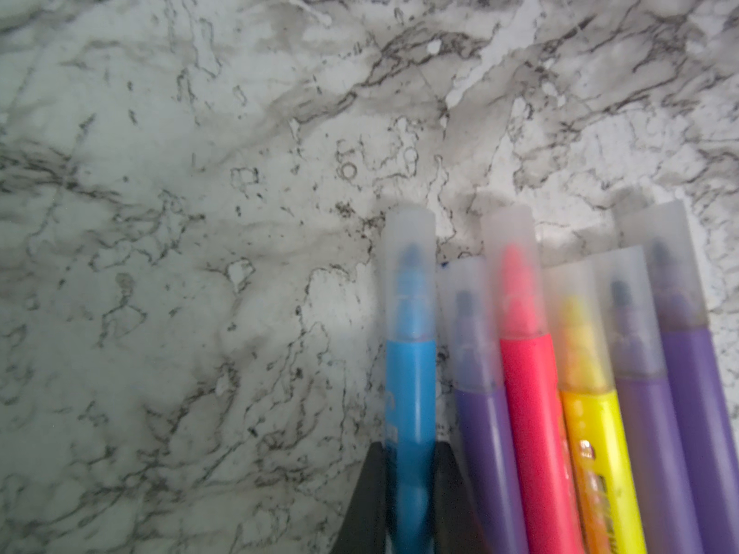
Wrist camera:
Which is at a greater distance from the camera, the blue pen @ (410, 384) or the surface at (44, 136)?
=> the surface at (44, 136)
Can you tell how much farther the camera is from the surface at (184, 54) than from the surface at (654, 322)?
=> 2.2 centimeters
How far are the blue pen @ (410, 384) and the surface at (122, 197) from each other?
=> 10.5 centimeters
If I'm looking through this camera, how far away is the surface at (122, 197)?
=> 10.7 centimeters
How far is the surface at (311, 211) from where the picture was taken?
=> 10.2 centimeters
